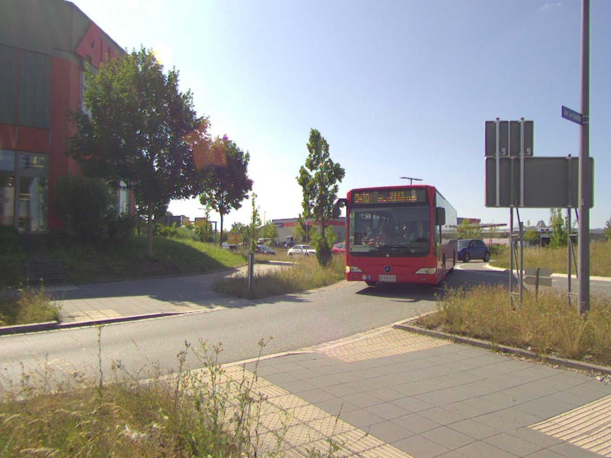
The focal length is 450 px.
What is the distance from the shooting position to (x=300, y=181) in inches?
785

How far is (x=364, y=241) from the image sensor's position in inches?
508

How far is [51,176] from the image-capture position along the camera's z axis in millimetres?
20701

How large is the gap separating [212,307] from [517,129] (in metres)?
7.03

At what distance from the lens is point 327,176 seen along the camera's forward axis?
1952cm

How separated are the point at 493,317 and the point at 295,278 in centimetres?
791

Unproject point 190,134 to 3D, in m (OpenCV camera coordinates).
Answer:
(-4.47, -3.52, 17.20)

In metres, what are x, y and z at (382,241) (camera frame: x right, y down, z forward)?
(2.39, 0.38, 14.10)

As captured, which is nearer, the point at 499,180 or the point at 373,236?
the point at 499,180

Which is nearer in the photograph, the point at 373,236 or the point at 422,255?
the point at 422,255

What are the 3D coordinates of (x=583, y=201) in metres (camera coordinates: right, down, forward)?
(4.10, -0.38, 6.85)

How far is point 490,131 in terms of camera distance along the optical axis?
8.44m

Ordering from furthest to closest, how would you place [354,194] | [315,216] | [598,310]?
[315,216]
[354,194]
[598,310]

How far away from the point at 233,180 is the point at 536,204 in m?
23.5

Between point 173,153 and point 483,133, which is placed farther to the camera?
point 173,153

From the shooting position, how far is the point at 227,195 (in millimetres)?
32475

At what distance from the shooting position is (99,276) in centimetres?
1417

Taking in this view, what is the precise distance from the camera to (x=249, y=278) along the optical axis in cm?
1229

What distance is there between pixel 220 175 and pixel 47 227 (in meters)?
13.1

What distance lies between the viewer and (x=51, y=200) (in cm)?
1915

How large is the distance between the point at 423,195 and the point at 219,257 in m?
12.2

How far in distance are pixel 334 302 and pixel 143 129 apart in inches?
374

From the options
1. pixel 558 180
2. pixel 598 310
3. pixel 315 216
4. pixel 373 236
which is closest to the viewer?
pixel 598 310
